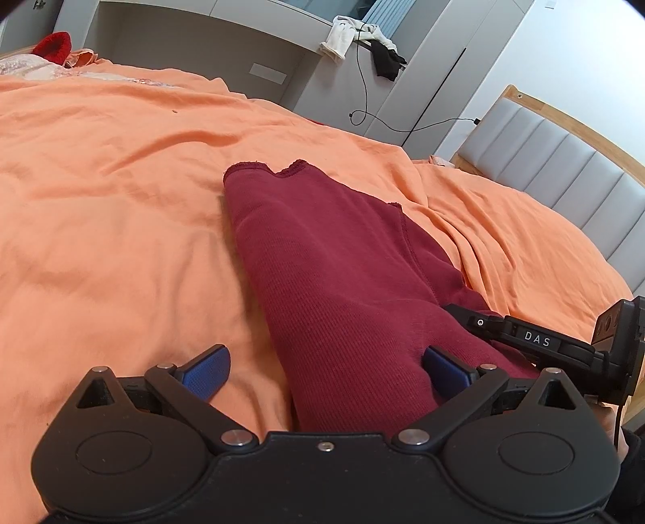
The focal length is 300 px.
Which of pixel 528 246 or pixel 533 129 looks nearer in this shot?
pixel 528 246

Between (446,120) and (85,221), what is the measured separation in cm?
213.2

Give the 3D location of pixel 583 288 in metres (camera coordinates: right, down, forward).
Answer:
(0.515, 0.020, 0.442)

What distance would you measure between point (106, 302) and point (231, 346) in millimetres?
71

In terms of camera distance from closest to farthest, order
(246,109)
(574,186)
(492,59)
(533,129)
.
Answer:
(246,109) < (574,186) < (533,129) < (492,59)

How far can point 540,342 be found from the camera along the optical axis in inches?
7.11

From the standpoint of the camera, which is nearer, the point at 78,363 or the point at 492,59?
the point at 78,363

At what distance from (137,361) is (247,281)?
0.308ft

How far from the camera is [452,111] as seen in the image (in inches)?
66.63

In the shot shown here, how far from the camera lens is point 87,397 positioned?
66 millimetres

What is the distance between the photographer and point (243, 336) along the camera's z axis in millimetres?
162

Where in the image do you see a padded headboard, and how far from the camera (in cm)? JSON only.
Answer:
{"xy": [556, 161], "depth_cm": 92.2}

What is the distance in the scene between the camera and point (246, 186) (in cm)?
21.8

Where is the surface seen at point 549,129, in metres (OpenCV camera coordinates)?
(0.998, -0.670, 0.954)

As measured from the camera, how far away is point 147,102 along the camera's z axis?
0.322 metres

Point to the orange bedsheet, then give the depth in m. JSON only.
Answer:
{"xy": [113, 226], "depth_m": 0.158}

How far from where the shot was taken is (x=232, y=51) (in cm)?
154.1

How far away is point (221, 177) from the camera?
261 mm

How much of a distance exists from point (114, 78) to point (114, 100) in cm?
37.7

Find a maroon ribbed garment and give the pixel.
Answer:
(335, 258)
